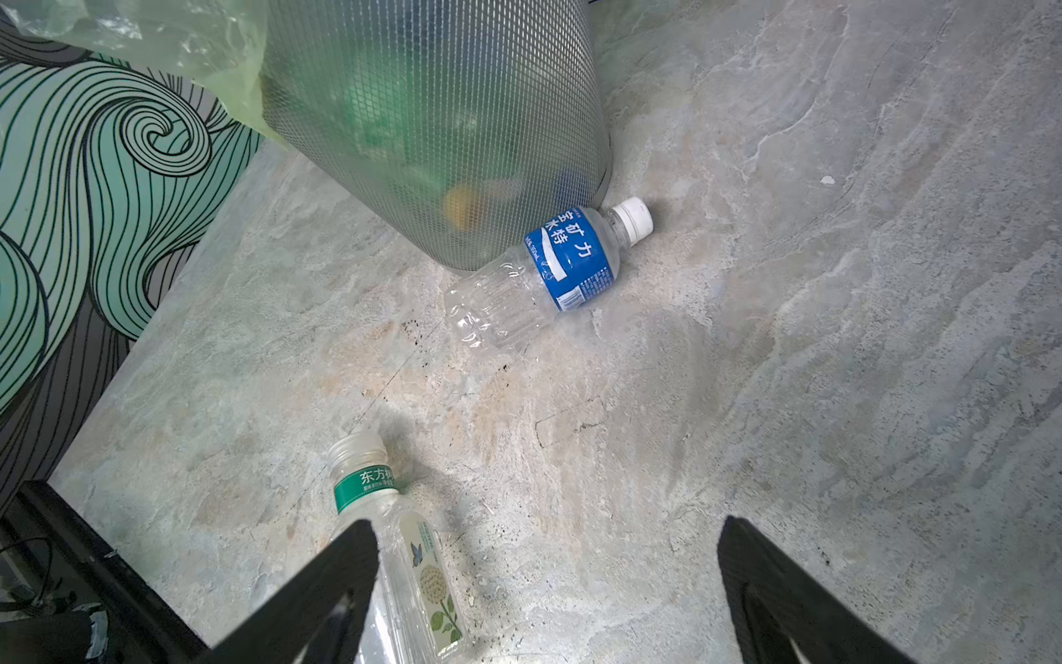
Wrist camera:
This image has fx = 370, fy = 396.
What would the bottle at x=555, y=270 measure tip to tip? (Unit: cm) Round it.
19 centimetres
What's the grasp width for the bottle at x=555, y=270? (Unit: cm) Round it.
6 centimetres
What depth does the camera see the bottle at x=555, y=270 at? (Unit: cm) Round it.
26 centimetres
